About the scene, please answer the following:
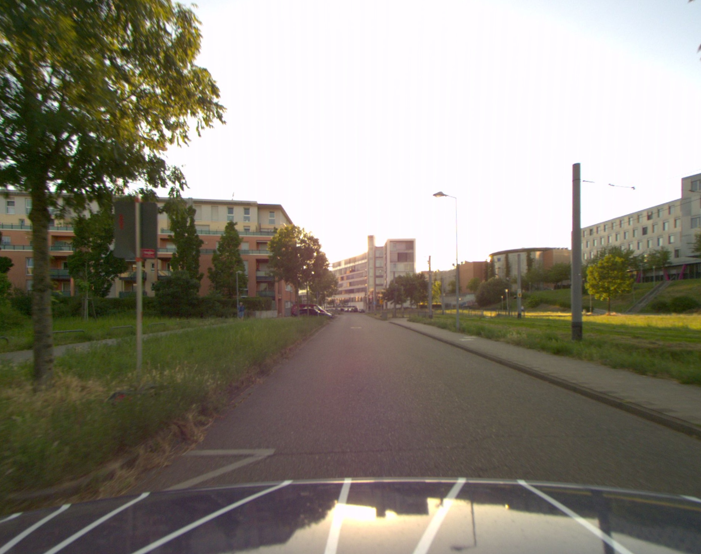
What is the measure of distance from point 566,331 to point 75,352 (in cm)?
1906

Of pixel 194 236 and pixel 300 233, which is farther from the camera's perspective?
pixel 194 236

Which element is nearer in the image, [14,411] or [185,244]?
[14,411]

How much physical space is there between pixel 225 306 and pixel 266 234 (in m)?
16.4

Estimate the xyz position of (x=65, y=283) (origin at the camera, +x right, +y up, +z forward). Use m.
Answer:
(-38.70, -1.03, 45.53)

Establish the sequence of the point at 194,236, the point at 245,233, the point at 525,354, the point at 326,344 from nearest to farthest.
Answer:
the point at 525,354 < the point at 326,344 < the point at 194,236 < the point at 245,233

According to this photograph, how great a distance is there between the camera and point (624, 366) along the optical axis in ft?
23.9

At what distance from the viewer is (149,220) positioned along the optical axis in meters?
4.49

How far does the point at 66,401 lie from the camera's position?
4.85m

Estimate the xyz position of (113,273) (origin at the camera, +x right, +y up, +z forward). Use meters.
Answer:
(-27.31, 0.35, 38.73)

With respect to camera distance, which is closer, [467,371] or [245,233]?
[467,371]

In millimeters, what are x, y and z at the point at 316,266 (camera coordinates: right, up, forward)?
(-3010, 789, 29197)

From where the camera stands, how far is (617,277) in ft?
164

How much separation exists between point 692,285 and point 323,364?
80305mm

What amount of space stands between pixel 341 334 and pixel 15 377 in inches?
563

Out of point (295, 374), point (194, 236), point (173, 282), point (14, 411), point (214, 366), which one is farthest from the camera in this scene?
point (194, 236)

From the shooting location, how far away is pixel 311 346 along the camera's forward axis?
13991 millimetres

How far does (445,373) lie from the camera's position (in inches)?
317

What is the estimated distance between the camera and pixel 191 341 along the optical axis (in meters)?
10.4

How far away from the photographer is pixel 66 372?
6306 mm

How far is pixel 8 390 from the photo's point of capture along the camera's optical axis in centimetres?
548

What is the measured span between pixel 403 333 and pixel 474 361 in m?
10.0

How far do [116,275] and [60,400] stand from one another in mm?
41739
